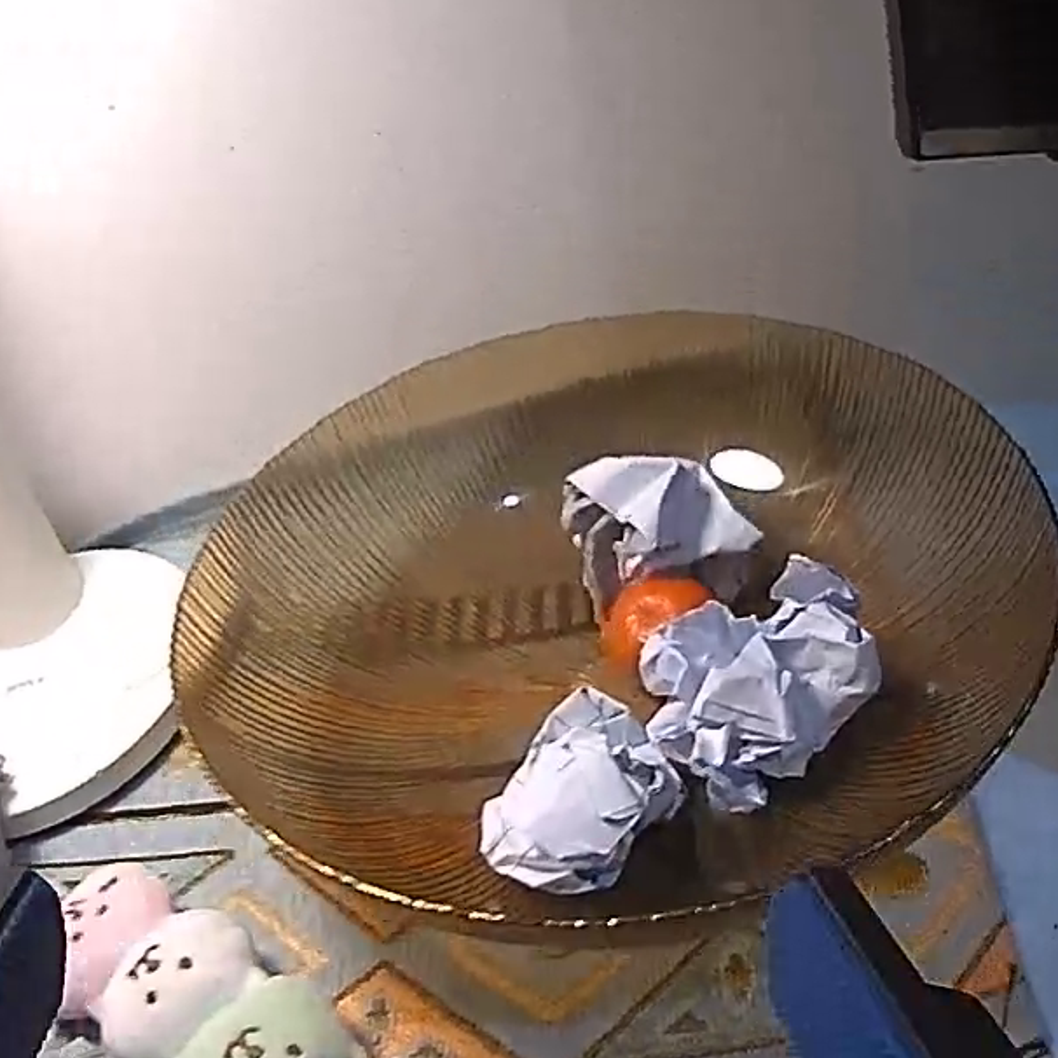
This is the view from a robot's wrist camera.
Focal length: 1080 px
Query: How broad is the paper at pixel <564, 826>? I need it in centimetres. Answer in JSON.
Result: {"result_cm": 3.7}
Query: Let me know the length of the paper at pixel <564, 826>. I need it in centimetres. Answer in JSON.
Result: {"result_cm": 5.3}
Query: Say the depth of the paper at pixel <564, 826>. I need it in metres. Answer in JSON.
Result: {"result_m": 0.272}
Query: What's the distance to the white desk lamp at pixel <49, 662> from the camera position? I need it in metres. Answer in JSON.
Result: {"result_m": 0.424}
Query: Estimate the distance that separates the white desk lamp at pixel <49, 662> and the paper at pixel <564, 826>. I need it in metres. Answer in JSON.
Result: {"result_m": 0.243}
